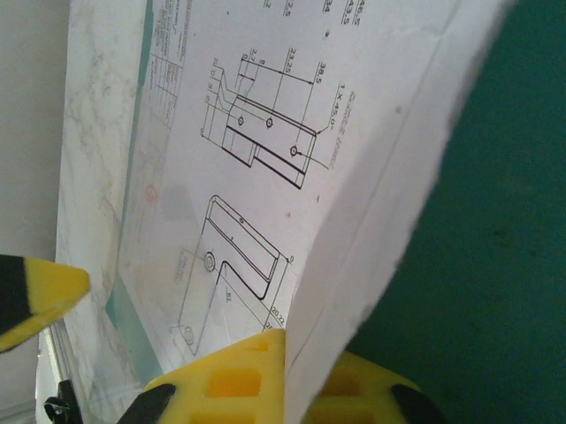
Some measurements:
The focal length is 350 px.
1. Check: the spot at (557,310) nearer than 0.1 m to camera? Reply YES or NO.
YES
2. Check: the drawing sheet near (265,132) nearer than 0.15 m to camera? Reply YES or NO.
YES
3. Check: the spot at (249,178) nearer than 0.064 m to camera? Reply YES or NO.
NO
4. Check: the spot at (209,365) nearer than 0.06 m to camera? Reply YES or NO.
NO
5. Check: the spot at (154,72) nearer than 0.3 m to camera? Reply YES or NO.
YES
